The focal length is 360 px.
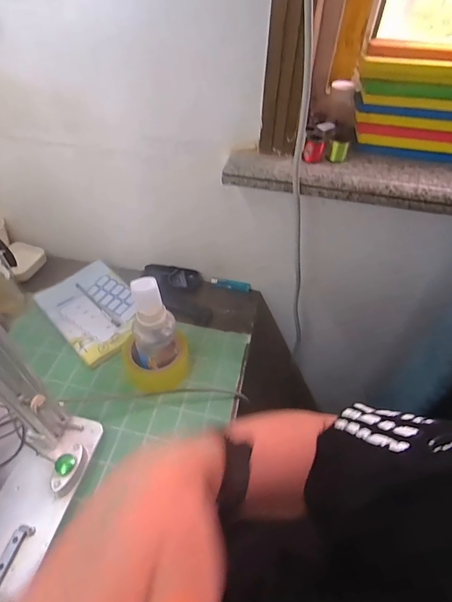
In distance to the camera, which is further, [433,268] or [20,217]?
[20,217]

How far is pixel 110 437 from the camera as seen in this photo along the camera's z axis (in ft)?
1.75

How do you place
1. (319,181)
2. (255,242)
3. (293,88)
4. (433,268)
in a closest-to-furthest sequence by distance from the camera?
(293,88)
(319,181)
(433,268)
(255,242)

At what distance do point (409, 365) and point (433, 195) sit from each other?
35.1cm

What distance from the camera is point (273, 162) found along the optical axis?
483 millimetres

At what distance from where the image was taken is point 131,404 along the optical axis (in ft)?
1.86

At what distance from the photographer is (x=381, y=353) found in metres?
0.74

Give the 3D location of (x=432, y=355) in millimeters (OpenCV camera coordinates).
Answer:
(352, 92, 608)

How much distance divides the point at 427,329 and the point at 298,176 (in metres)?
0.35

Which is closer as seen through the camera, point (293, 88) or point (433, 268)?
point (293, 88)

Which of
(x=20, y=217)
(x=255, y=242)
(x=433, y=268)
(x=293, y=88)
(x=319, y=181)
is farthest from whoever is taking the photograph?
(x=20, y=217)

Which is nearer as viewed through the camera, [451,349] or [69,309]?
[451,349]

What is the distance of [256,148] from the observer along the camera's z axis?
49.7 cm

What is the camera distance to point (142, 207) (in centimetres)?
62.4

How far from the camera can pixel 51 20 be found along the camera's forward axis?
44.4 centimetres

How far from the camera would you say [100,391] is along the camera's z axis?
57.9 cm

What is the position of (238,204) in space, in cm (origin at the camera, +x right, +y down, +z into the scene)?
(2.1, -15.8, 57.6)

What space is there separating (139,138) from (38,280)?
365 millimetres

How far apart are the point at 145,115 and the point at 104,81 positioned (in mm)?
69

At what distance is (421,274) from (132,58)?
1.745 ft

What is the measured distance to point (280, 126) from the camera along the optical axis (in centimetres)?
46.5

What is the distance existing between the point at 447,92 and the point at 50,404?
670 mm

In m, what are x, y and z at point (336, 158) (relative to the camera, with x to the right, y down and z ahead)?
(0.154, -0.199, 0.486)
